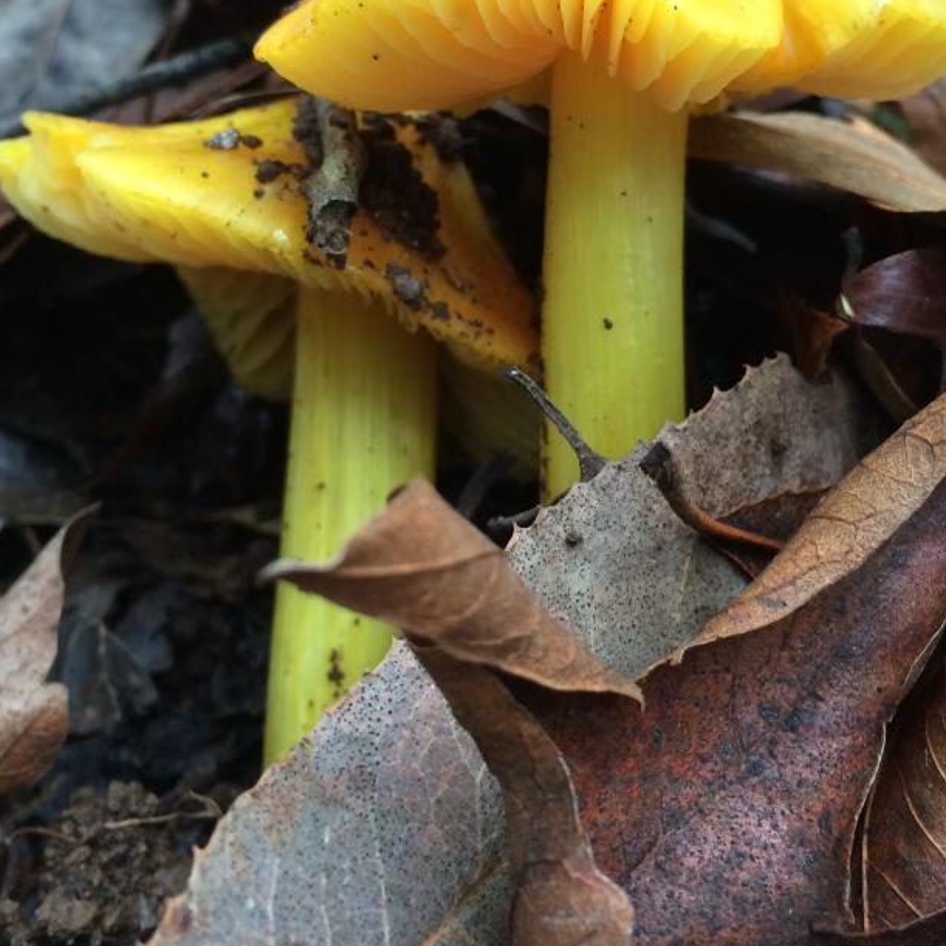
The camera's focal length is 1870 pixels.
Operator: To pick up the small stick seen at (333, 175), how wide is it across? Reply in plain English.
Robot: It's about 4 millimetres across.
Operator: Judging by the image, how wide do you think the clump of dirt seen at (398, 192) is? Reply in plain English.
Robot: Somewhere near 5 millimetres.
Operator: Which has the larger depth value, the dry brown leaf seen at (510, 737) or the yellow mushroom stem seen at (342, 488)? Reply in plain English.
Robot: It would be the yellow mushroom stem.
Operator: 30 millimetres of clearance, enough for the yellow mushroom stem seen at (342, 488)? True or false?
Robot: true
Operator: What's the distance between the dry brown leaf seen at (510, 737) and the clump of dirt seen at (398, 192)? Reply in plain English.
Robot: About 51 millimetres, straight-line.
